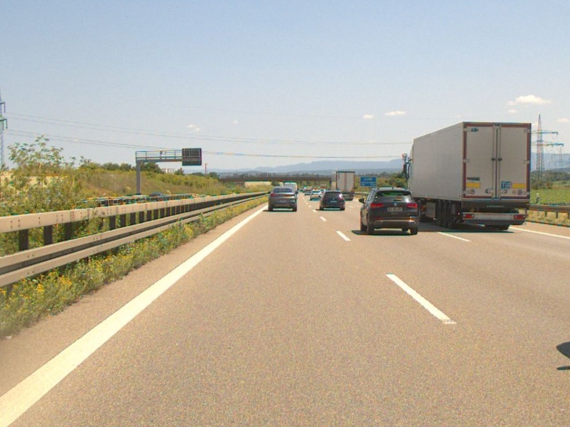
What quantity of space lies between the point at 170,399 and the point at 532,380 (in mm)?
2937

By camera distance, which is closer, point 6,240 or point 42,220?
point 6,240

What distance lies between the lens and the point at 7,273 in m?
10.8

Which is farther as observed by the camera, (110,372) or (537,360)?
(537,360)

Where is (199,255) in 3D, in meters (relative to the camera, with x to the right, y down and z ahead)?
(-2.00, 0.93, 22.24)

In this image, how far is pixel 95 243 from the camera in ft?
51.4

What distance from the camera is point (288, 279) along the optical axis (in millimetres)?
16228

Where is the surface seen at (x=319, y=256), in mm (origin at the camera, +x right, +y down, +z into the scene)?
(799, 949, 21511)

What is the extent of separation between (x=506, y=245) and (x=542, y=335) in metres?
16.9

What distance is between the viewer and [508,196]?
34.4m

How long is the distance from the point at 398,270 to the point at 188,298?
5.74 metres

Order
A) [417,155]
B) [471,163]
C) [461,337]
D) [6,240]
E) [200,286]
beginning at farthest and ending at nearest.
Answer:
1. [417,155]
2. [471,163]
3. [200,286]
4. [6,240]
5. [461,337]

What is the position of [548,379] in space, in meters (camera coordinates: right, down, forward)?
(2.18, 1.31, 7.78)

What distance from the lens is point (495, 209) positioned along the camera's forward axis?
36.4m

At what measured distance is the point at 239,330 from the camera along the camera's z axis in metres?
10.4

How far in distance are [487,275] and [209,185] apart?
157ft

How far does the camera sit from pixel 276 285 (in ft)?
49.7

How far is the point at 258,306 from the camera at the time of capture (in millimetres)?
12622

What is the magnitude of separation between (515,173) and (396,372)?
89.9ft

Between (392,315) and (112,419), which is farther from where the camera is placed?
(392,315)

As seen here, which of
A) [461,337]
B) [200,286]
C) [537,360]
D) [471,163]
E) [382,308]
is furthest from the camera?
[471,163]

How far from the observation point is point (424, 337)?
997 centimetres

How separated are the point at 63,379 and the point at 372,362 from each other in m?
2.69
